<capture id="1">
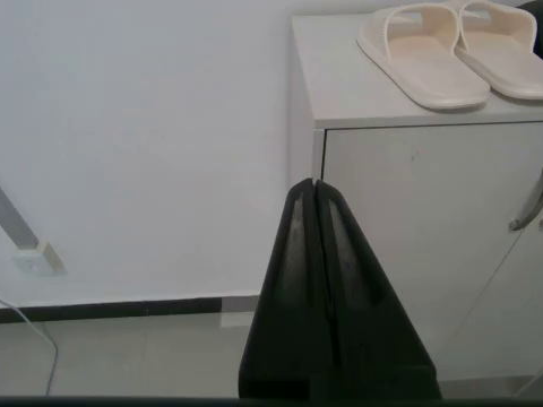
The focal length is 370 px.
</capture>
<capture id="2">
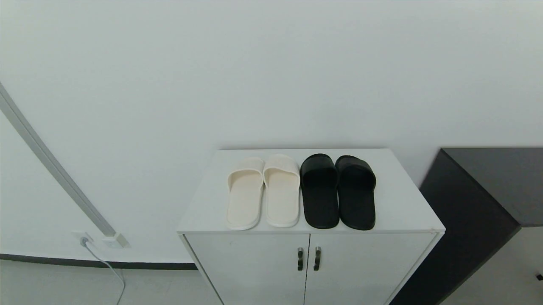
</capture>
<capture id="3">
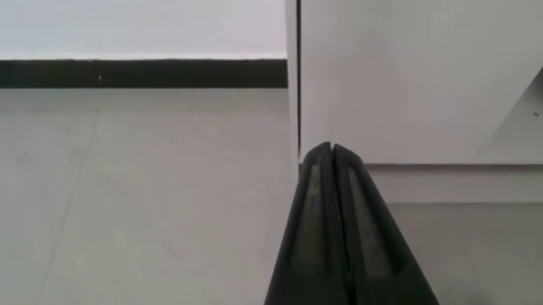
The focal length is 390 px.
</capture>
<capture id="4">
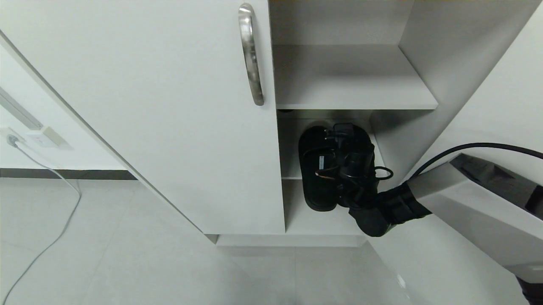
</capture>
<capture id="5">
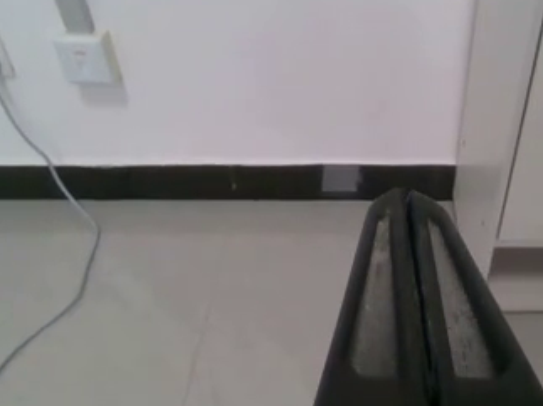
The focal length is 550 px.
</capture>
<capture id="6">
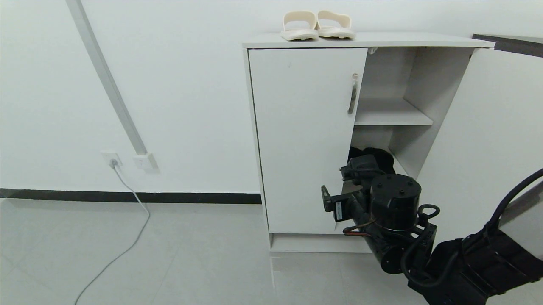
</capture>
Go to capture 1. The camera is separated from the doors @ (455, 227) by 42.3 centimeters.
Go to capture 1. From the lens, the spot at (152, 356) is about 94.4 centimeters away.
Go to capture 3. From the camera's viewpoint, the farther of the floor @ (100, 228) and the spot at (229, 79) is the spot at (229, 79).
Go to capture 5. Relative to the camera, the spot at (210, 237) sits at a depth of 94.5 centimeters.
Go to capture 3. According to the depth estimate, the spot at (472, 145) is 50.4 centimeters from the camera.
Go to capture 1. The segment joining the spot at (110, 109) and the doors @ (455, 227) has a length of 54.8 centimeters.
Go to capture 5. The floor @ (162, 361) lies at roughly 76.2 centimeters from the camera.
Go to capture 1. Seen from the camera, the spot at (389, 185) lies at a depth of 37.0 centimeters.
